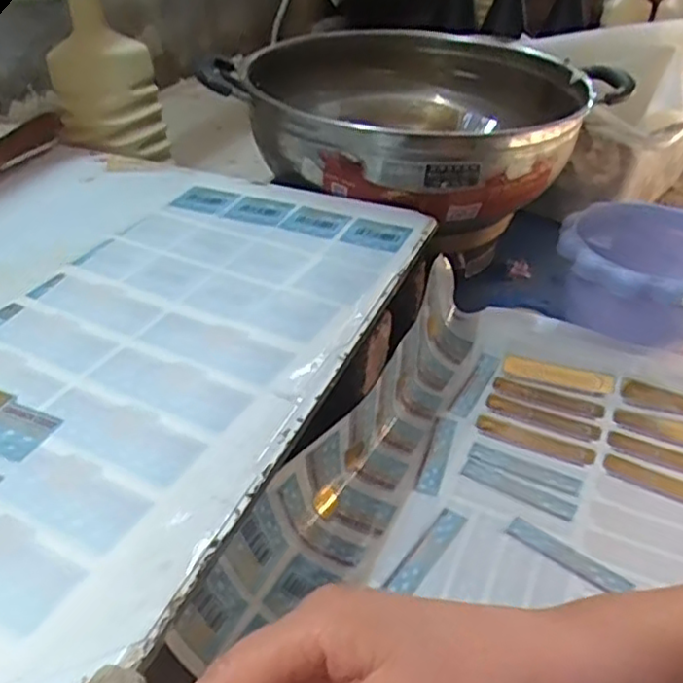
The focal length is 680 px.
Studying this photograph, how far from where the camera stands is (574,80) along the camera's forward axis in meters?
0.667

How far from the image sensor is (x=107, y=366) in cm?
39.9

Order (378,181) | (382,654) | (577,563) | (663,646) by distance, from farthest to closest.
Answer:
1. (378,181)
2. (577,563)
3. (663,646)
4. (382,654)

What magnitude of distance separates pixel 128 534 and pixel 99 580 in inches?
0.93

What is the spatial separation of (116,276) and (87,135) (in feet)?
0.862

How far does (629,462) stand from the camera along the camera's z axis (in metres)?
0.531

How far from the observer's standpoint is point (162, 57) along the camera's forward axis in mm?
1180

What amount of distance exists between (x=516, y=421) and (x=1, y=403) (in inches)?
15.06

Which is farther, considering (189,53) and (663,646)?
(189,53)

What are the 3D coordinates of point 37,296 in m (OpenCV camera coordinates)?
(-0.205, -0.031, 0.459)

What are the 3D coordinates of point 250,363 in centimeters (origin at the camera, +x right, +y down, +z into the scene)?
(-5.3, 1.3, 39.9)

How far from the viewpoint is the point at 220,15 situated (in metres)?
1.357

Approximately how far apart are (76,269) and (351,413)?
0.731 feet

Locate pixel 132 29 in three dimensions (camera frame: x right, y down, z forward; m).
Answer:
(-0.304, -0.454, 0.988)

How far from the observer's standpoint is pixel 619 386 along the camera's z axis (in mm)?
589

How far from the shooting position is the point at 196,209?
1.838 feet

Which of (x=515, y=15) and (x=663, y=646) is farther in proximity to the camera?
(x=515, y=15)

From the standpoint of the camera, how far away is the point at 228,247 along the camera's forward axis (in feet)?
1.673

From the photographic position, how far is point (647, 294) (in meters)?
0.538

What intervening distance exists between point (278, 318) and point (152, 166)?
11.10 inches

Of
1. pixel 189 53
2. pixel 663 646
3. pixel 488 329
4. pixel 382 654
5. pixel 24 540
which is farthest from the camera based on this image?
pixel 189 53

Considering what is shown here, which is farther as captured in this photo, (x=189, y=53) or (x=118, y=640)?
(x=189, y=53)

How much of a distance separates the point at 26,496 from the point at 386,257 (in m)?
0.284
